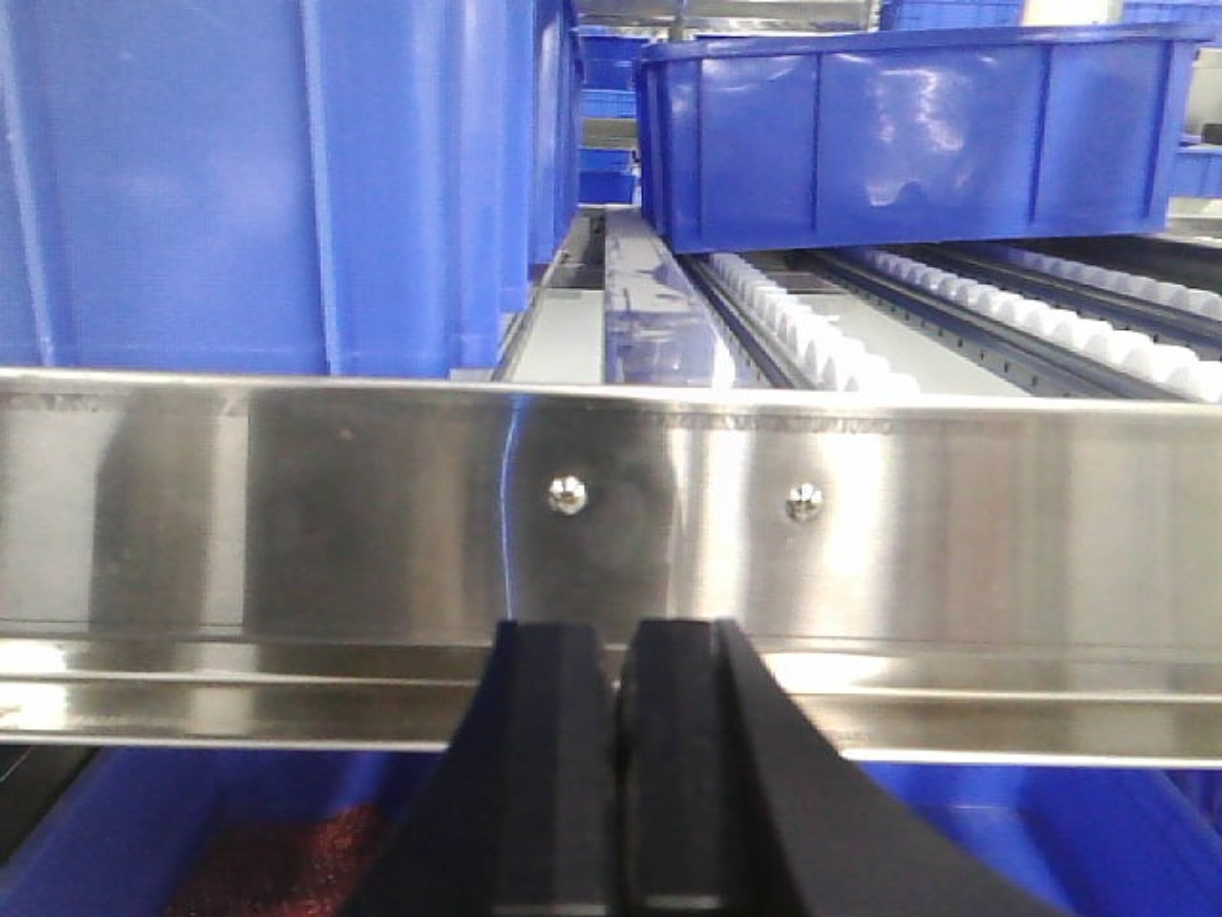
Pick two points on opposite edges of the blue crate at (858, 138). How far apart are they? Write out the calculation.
True size ~ 45.2 cm
Edges: (641, 148), (1181, 125)
Size in pixels = sqrt((1181 - 641)**2 + (148 - 125)**2) = 540 px
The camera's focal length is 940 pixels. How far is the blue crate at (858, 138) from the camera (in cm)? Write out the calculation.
Depth = focal length * true size / size in pixels = 940 * 45.2 / 540 = 78.7 cm
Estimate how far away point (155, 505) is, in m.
0.229
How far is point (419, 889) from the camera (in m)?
0.068
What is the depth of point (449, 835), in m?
0.074
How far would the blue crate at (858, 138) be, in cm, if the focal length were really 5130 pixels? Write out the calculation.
Depth = focal length * true size / size in pixels = 5130 * 45.2 / 540 = 429.4 cm
